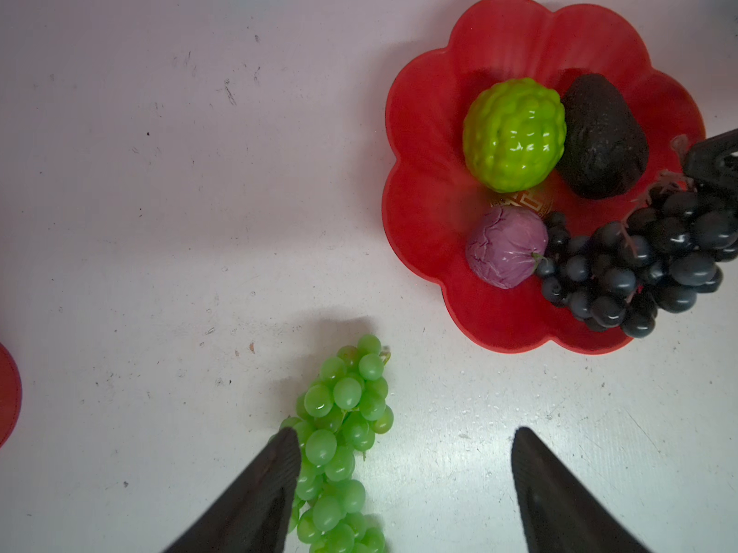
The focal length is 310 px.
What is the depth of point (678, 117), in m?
0.248
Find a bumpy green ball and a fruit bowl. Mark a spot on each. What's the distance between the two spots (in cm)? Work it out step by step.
Bumpy green ball: at (514, 123), depth ≈ 21.5 cm
Fruit bowl: at (511, 39), depth ≈ 24.7 cm
Difference in the image plane ≈ 7.8 cm
Depth difference = 24.7 - 21.5 = 3.2 cm
Total distance = √(difference in the image plane² + depth difference²) = √(7.8² + 3.2²) = 8.4 cm
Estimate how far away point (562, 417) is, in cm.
26.7
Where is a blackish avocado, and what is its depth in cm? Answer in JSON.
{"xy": [603, 162], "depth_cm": 23.2}
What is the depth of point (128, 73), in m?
0.256
